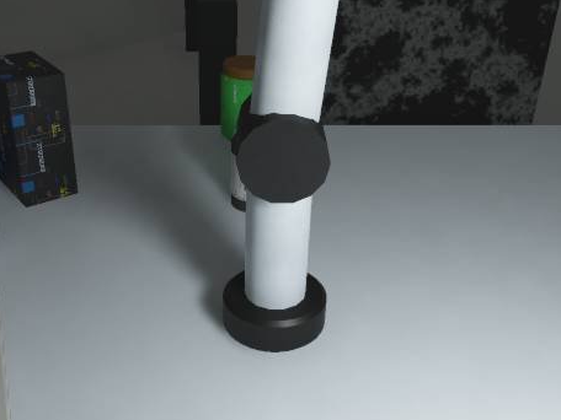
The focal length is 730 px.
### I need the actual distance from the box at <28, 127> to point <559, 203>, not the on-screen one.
0.632 meters.

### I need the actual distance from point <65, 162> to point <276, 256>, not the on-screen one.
0.351 meters.

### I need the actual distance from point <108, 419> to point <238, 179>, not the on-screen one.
0.341 meters.

